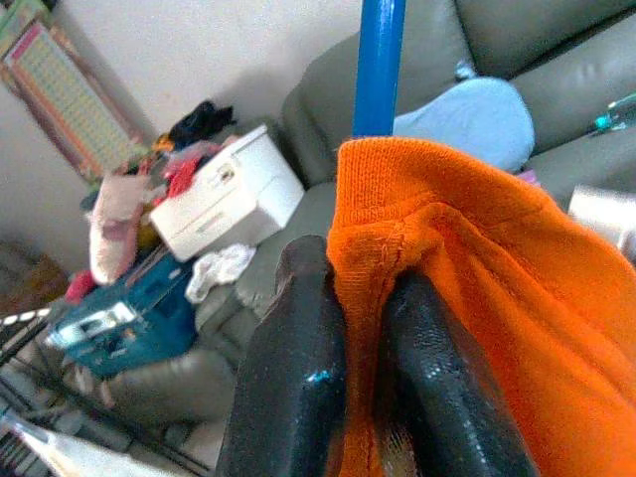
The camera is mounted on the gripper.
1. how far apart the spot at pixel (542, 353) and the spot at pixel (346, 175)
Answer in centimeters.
6.2 centimeters
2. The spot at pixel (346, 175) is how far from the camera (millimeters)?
71 millimeters
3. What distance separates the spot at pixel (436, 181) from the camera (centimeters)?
8.0 centimeters
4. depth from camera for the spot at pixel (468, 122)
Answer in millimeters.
1071 millimeters
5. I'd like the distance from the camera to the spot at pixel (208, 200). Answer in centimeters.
117.3 centimeters
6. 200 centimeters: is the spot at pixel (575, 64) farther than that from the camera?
no
